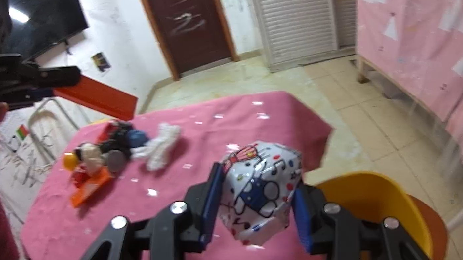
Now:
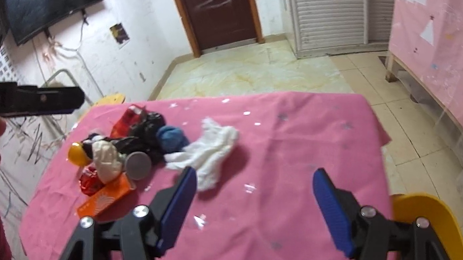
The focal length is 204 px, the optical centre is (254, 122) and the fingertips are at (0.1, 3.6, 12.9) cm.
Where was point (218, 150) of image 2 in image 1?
[166, 141]
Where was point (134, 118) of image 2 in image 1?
[113, 128]
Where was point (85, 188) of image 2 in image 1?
[78, 182]
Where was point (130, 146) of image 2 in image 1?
[110, 146]
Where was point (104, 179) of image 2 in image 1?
[90, 172]
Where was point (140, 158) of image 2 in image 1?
[117, 155]
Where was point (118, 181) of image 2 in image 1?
[100, 172]
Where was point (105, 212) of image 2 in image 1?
[91, 196]
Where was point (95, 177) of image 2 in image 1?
[85, 173]
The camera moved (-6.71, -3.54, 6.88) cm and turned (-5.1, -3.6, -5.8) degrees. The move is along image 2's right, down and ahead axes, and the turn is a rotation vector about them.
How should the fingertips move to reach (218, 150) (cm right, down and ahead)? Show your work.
Match in image 1: (166, 141)
Lens distortion: too large to triangulate
Depth: about 19.7 cm
Right of the camera = (x - centre x) * depth / focal length = (218 - 254) * 19.7 / 204 = -3.5 cm
Down from the camera = (y - centre y) * depth / focal length = (150 - 122) * 19.7 / 204 = 2.7 cm
From the fingertips = (right, down, depth) - fingertips = (-3.5, 2.7, 19.7) - (0.1, 3.6, 12.9) = (-3.6, -0.9, 6.8) cm
Is that point where the fingertips would close? no
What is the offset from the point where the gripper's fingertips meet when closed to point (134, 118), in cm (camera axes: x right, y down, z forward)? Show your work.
Match in image 1: (113, 128)
Lens distortion: noticeable, but triangulation still works here
With the camera's turn undone = (113, 128) rotated by (5.1, 3.6, 5.8) degrees = (132, 97)
Disparity in y = 97 - 118 = -21 px
Pixels from centre = 97 - 122 = -25 px
Depth = (focal length * move down - pixels from centre * move ahead) / disparity = (204 * (-3.54) - (-25) * 6.88) / (-21) = (-722.16 - (-172)) / (-21) = -550.16 / (-21) = 26.2 cm
Right of the camera: about -17.5 cm
Down from the camera: about -0.6 cm
From the fingertips = (right, down, depth) - fingertips = (-17.5, -0.6, 26.2) - (0.1, 3.6, 12.9) = (-17.6, -4.2, 13.3) cm
Is that point where the fingertips would close? no
